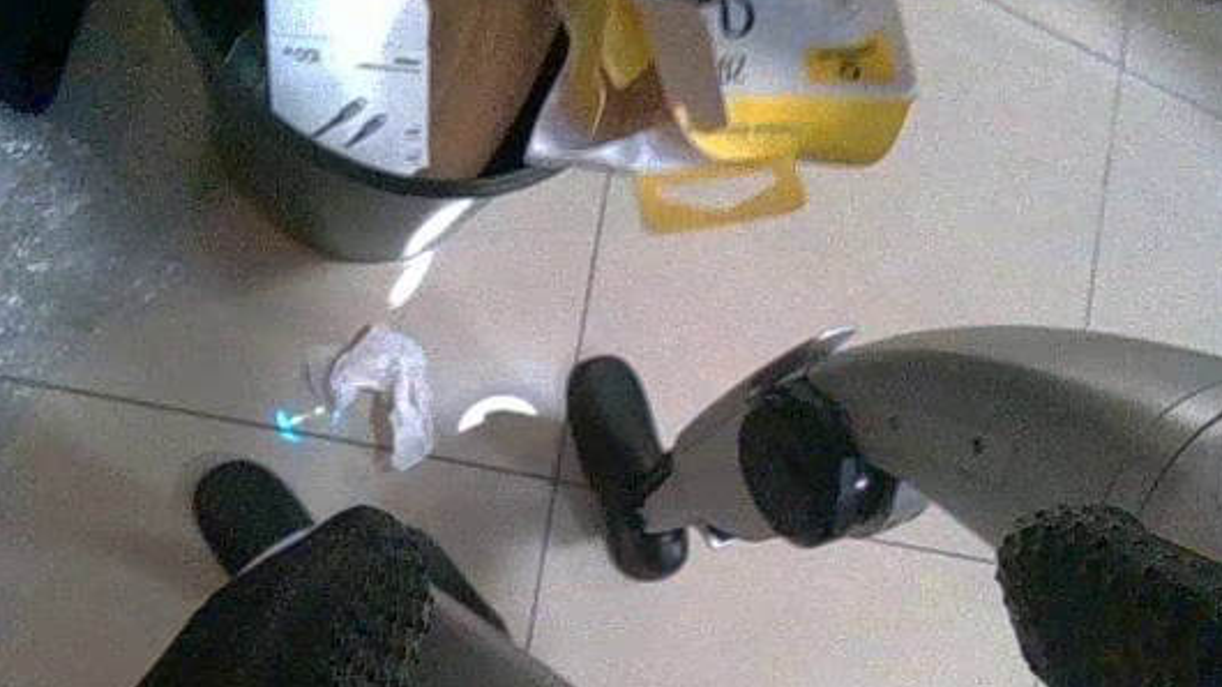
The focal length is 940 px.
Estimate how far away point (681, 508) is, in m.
0.584
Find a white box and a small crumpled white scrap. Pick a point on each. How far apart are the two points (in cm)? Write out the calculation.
White box: pixel (349, 72), depth ≈ 51.7 cm
Small crumpled white scrap: pixel (381, 376), depth ≈ 64.1 cm
Offset across the image ≈ 15.7 cm
Depth offset = 64.1 - 51.7 = 12.4 cm
Total distance = √(offset across the image² + depth offset²) = √(15.7² + 12.4²) = 20.0 cm
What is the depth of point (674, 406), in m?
0.738
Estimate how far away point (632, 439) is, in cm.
67.0
